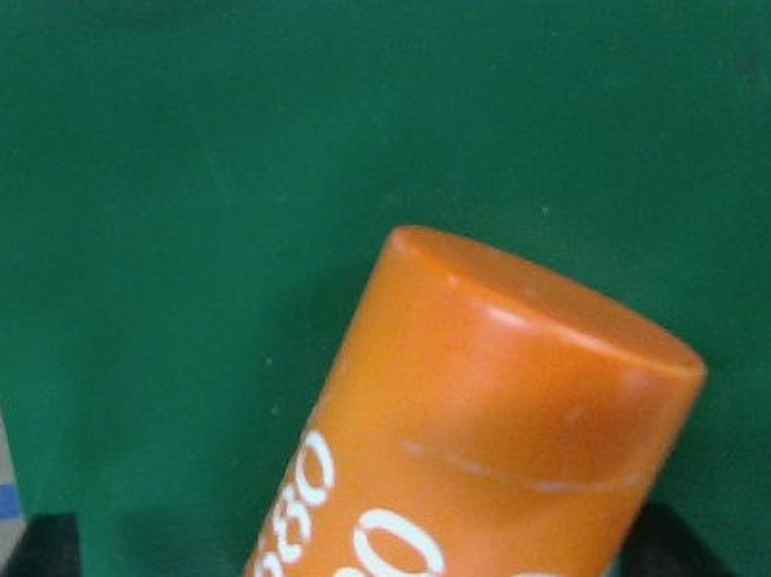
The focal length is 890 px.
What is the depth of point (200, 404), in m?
0.15
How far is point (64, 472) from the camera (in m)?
0.16
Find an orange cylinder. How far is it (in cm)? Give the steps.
Pixel: (498, 418)
Edges: (302, 435), (606, 567)
Size in pixels = √((606 - 302)² + (567 - 435)²) = 331 px
Physical size ≈ 4.5 cm
Distance = focal length × physical size / size in pixels = 890 × 4.5 / 331 = 12.1 cm
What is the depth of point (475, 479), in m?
0.12
